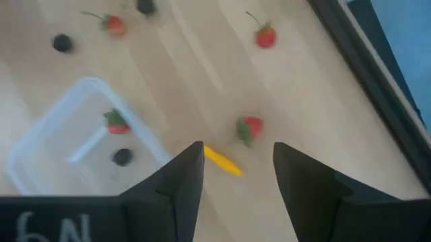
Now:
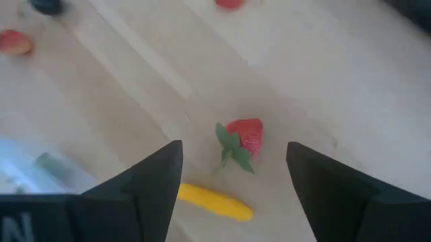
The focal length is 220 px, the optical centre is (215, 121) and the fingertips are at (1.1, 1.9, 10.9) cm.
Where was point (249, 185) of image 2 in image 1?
[246, 156]
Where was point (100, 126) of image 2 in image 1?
[160, 96]
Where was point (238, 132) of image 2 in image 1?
[248, 123]
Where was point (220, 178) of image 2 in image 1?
[229, 148]
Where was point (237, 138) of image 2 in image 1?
[247, 128]
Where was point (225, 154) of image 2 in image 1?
[237, 135]
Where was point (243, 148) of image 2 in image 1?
[249, 134]
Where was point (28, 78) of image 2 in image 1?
[117, 52]
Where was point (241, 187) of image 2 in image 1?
[241, 156]
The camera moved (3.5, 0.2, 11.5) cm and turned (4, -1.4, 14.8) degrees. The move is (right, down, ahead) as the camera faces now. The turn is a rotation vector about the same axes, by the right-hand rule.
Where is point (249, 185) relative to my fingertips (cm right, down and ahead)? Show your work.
Same point in image 1: (246, 156)
Lens distortion: small
With the camera's turn undone = (246, 156) rotated by (-4, 1.4, -14.8) degrees = (262, 162)
Parallax in y = 162 - 185 = -23 px
Pixels from centre = 162 - 121 = 41 px
Depth = (focal length * move down - pixels from centre * move ahead) / parallax = (220 * 0.2 - 41 * 11.5) / (-23) = (44 - 471.5) / (-23) = -427.5 / (-23) = 18.6 cm
Right of the camera = (x - centre x) * depth / focal length = (249 - 215) * 18.6 / 220 = 2.9 cm
Down from the camera = (y - centre y) * depth / focal length = (185 - 121) * 18.6 / 220 = 5.4 cm
From the fingertips = (right, down, depth) - fingertips = (2.9, 5.4, 18.6) - (1.1, 1.9, 10.9) = (1.8, 3.5, 7.7) cm
Is that point where the fingertips would close? no
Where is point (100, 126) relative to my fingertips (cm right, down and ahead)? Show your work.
Same point in image 1: (160, 96)
Lens distortion: small
With the camera's turn undone = (160, 96) rotated by (-4, 1.4, -14.8) degrees = (163, 125)
Parallax in x = 163 - 100 = 63 px
Pixels from centre = 163 - 215 = -52 px
Depth = (focal length * move right - pixels from centre * move ahead) / parallax = (220 * 3.5 - (-52) * 11.5) / 63 = (770 - (-598)) / 63 = 1368 / 63 = 21.7 cm
Right of the camera = (x - centre x) * depth / focal length = (100 - 215) * 21.7 / 220 = -11.3 cm
Down from the camera = (y - centre y) * depth / focal length = (126 - 121) * 21.7 / 220 = 0.5 cm
From the fingertips = (right, down, depth) - fingertips = (-11.3, 0.5, 21.7) - (1.1, 1.9, 10.9) = (-12.4, -1.4, 10.8) cm
Is that point where the fingertips would close? no
